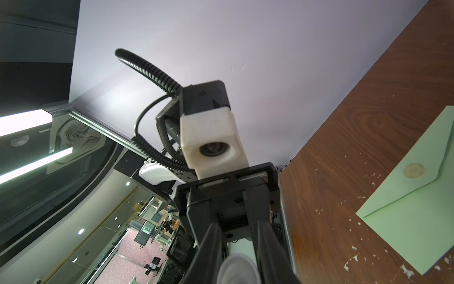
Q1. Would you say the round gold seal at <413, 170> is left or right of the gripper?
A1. Right

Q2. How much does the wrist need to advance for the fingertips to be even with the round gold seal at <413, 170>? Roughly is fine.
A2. 0.17 m

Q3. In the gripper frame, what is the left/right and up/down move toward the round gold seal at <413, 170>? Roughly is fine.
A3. Right: 0.33 m, down: 0.08 m

